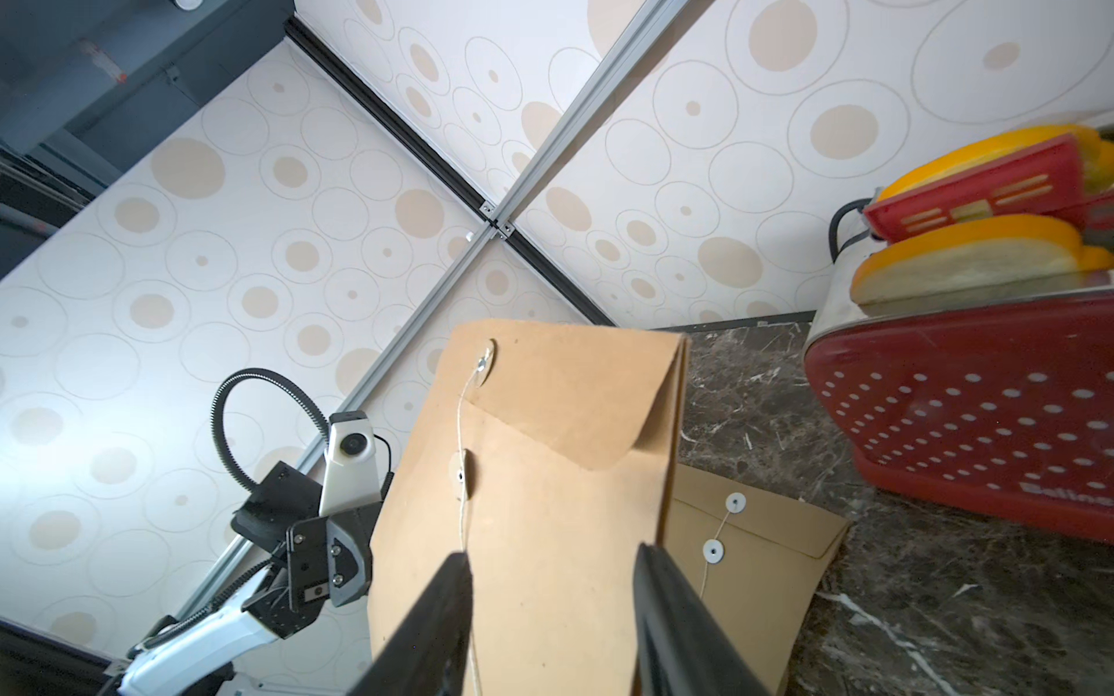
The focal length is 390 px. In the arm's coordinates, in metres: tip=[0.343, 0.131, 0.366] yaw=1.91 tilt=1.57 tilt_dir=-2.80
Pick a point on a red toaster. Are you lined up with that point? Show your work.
Red toaster: at (977, 410)
Where the gripper would land if it went straight down: (613, 607)
Error right in the picture ≈ 0.144 m
Error up in the picture ≈ 0.136 m
Picture right, in the arm's axes = (cos(yaw), sin(yaw)) = (cos(1.91), sin(1.91)) = (-0.333, 0.943)
Picture up, in the arm's axes = (-sin(yaw), cos(yaw)) = (-0.943, -0.333)
Move = error right × picture right + error up × picture up = 0.144 × (-0.333, 0.943) + 0.136 × (-0.943, -0.333) = (-0.176, 0.091) m
Goal = tip + move = (0.343, 0.131) + (-0.176, 0.091) = (0.167, 0.222) m
Distance to move = √((-0.176)² + 0.091²) = 0.198 m
Lined up (within 0.02 m)? 0.198 ≥ 0.02, so no
